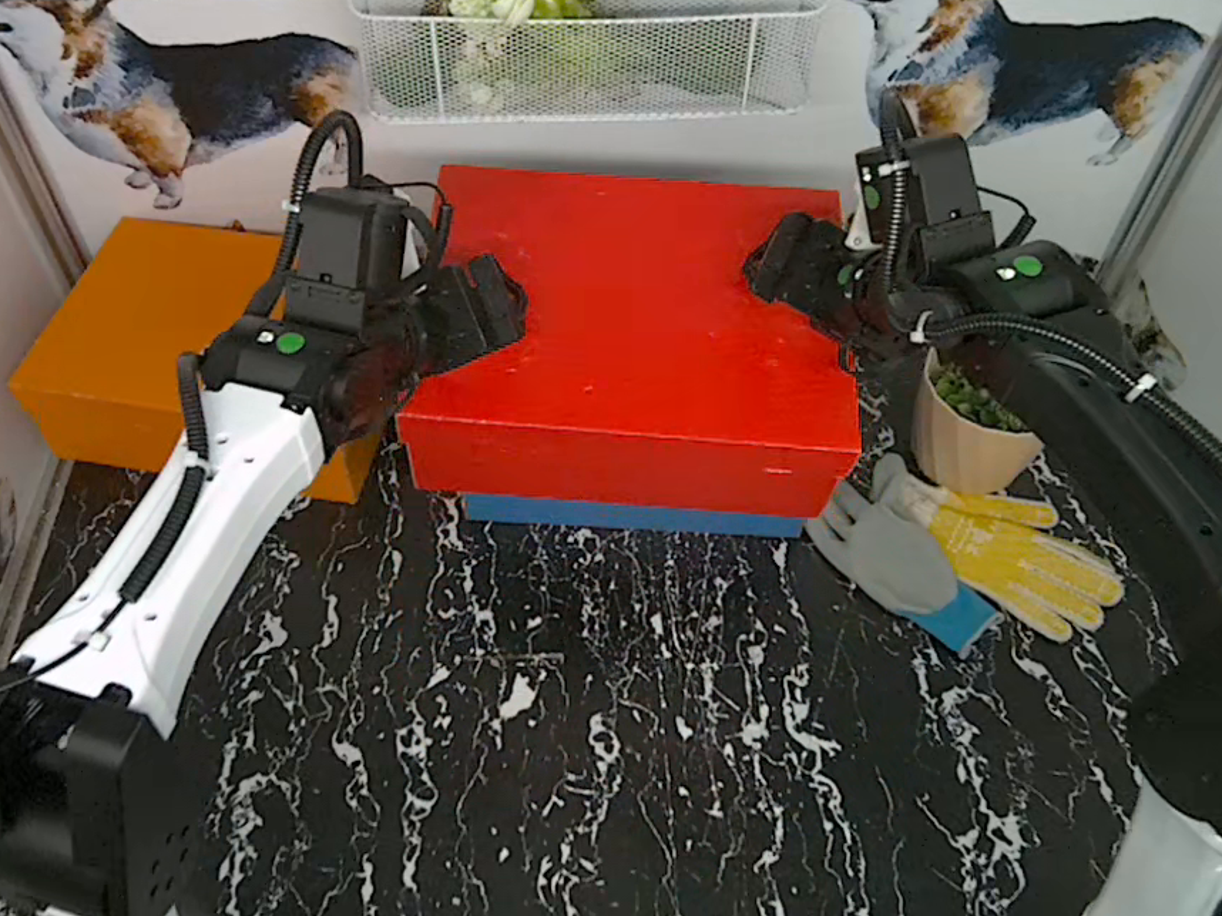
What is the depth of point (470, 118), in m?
0.927
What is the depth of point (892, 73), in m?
1.069
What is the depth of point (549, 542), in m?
1.040
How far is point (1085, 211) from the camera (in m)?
1.189
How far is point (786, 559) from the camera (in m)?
1.023
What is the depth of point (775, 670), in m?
0.949
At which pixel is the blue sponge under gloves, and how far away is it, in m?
(966, 617), 0.974 m
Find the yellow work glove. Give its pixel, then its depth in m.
(989, 544), 1.019 m
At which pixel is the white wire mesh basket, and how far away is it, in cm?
(722, 24), 85.7 cm
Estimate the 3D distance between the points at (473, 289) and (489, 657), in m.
0.379
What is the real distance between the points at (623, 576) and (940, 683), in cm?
29.8
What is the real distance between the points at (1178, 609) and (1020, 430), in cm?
11.9
